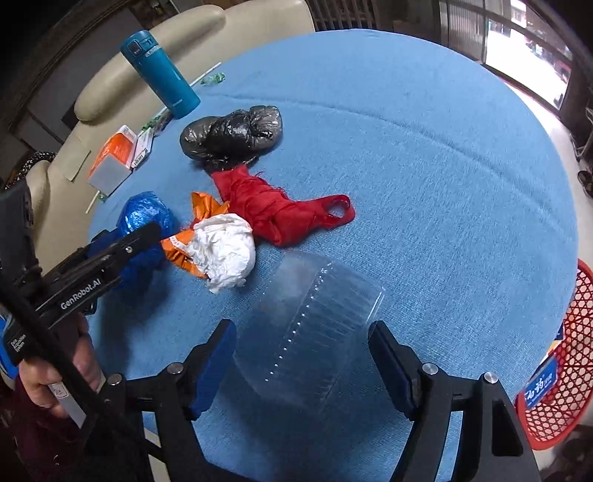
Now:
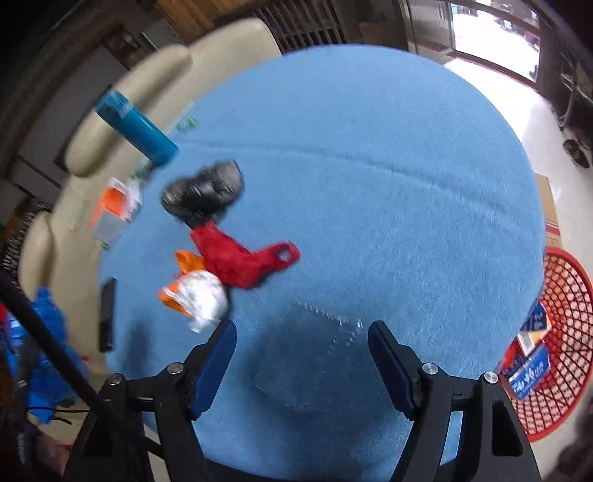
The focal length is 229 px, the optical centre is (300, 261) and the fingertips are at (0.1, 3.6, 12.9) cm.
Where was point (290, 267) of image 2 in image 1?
[341, 226]
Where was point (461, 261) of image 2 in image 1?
[519, 249]
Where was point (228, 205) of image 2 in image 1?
[260, 152]
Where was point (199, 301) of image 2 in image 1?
[222, 251]
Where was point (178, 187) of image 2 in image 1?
[206, 125]
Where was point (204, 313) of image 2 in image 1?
[227, 267]
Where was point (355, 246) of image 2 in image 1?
[419, 214]
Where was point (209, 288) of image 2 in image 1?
[239, 236]
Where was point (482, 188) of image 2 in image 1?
[532, 185]
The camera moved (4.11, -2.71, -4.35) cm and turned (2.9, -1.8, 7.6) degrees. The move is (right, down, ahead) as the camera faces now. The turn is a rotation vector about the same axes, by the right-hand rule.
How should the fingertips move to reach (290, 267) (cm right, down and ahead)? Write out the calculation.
Same point in image 1: (341, 226)
Lens distortion: small
Without the rotation = (341, 226) rotated by (-2.9, 1.8, -7.6) degrees = (344, 232)
Parallax in x = 344 - 290 = 54 px
Pixels from centre = 344 - 300 = 44 px
Depth = (focal length * move right - pixels from centre * move ahead) / parallax = (229 * 4.11 - 44 * (-4.35)) / 54 = (941.19 - (-191.4)) / 54 = 1132.59 / 54 = 21.0 cm
Right of the camera = (x - centre x) * depth / focal length = (290 - 300) * 21.0 / 229 = -0.9 cm
Down from the camera = (y - centre y) * depth / focal length = (267 - 261) * 21.0 / 229 = 0.6 cm
Offset = (right, down, depth) - fingertips = (-0.9, 0.6, 21.0) - (0.1, 3.6, 12.9) = (-1.0, -3.0, 8.1) cm
Between the fingers? no
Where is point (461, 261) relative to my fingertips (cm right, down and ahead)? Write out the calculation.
Same point in image 1: (519, 249)
Lens distortion: too large to triangulate
Depth by eye: about 15.6 cm
Right of the camera: about 13.4 cm
Down from the camera: about 0.0 cm
Offset = (right, down, depth) - fingertips = (13.4, 0.0, 15.6) - (0.1, 3.6, 12.9) = (13.3, -3.6, 2.7) cm
Between the fingers? no
